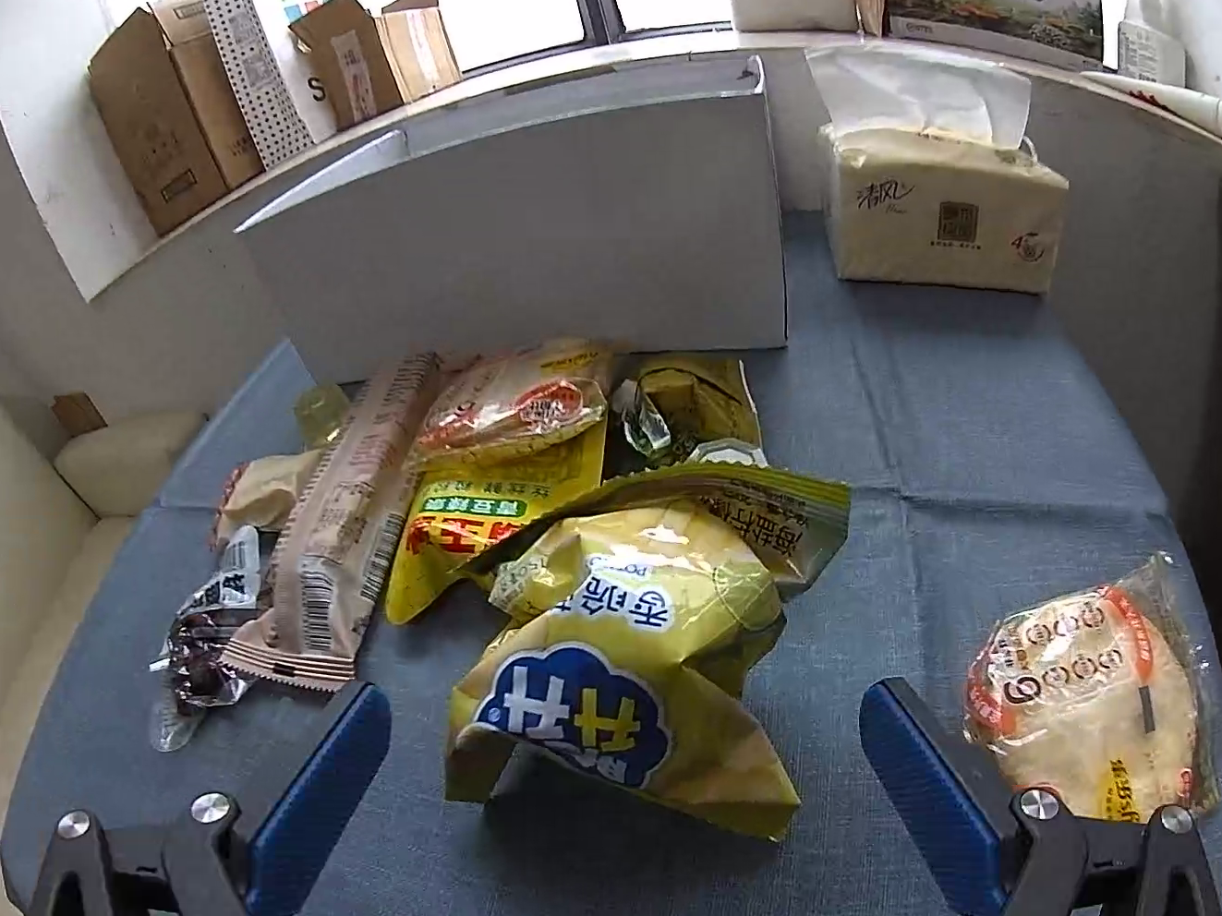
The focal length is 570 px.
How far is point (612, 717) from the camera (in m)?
0.101
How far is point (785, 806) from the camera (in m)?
0.115
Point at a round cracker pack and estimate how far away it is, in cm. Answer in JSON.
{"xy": [1091, 715], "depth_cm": 10.1}
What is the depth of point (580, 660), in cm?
10.3
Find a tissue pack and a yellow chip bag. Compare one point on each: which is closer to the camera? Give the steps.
Tissue pack: pixel (943, 208), depth ~ 22.6 cm
Yellow chip bag: pixel (632, 668), depth ~ 10.0 cm
Comparison: 10.0 < 22.6
Closer to the camera: yellow chip bag
